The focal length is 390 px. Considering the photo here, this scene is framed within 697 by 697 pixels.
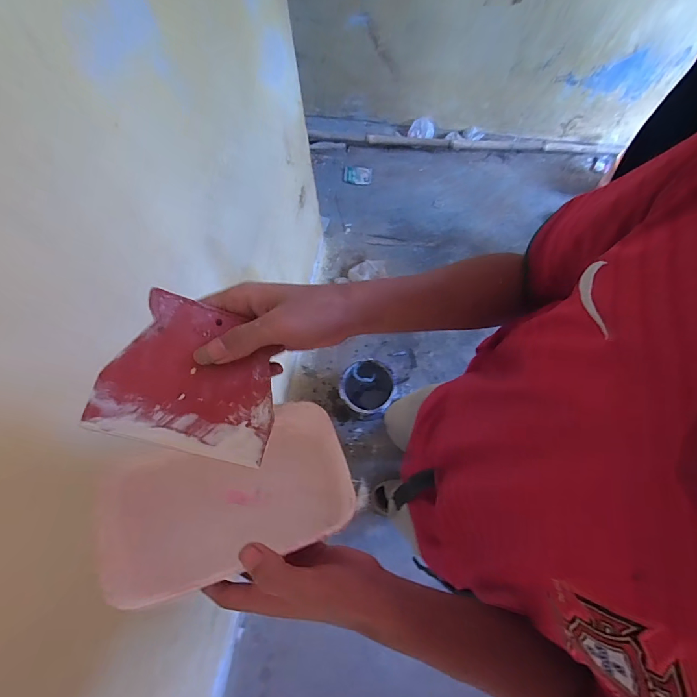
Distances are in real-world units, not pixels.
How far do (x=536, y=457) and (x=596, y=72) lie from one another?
6.531 ft

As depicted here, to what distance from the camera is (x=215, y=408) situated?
0.962ft

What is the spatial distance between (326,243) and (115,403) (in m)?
1.560

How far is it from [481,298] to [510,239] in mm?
1492

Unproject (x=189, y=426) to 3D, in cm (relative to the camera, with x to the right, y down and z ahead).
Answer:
(-11.6, 5.7, 28.4)

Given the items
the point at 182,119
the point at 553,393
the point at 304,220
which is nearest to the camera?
the point at 553,393

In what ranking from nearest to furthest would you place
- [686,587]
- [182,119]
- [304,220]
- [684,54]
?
[686,587] < [182,119] < [304,220] < [684,54]

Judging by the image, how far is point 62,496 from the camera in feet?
1.356

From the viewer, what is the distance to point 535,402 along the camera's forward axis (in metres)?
0.272

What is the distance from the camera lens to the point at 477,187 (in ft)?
5.994

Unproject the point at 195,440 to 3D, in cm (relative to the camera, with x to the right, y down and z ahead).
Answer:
(-11.1, 6.7, 28.4)

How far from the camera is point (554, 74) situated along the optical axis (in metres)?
1.616

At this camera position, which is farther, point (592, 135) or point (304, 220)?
point (592, 135)

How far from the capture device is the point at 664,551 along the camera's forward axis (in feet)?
0.592

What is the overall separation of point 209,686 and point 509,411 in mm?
1323

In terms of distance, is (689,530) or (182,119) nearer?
(689,530)

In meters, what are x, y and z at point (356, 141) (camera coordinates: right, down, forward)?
(0.040, -1.009, 1.909)

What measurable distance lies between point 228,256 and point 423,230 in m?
1.179

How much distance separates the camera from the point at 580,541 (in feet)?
0.708

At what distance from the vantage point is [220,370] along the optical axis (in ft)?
0.977

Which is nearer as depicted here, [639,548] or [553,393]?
[639,548]

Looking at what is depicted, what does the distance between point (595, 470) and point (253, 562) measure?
223mm

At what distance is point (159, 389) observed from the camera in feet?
0.922
